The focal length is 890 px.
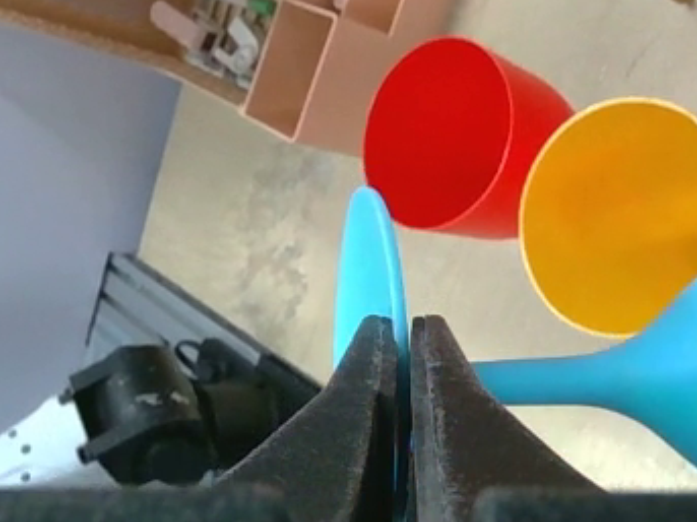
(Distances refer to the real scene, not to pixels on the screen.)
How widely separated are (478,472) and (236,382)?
0.592 metres

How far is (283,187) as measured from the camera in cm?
70.6

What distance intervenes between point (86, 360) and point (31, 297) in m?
0.092

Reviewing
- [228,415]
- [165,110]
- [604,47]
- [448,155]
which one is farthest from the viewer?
[165,110]

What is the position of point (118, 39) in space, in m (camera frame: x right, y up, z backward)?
(-0.200, 0.195, -0.787)

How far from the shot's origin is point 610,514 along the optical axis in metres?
0.033

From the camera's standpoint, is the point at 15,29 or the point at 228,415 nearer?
the point at 228,415

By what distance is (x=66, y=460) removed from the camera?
0.564 metres

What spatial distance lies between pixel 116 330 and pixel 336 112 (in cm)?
40.0

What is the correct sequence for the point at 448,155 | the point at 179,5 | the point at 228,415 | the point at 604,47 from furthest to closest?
the point at 179,5 → the point at 228,415 → the point at 604,47 → the point at 448,155

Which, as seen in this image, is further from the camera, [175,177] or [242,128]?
[175,177]

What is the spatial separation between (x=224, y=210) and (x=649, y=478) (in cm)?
43.4

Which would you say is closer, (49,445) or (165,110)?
(49,445)

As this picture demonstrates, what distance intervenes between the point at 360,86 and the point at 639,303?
29.1 cm

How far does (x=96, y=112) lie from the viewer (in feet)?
2.705

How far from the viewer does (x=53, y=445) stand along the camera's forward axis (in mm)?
568

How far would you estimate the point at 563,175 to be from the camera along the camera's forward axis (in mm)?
330

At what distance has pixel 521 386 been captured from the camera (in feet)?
0.498

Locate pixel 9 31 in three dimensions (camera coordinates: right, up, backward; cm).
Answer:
(-28.4, 19.4, -75.7)

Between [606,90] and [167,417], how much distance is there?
336 mm

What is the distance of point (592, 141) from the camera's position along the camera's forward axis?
322mm

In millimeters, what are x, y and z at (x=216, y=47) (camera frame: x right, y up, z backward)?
(-110, 179, -746)

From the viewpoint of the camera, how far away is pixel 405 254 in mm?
599
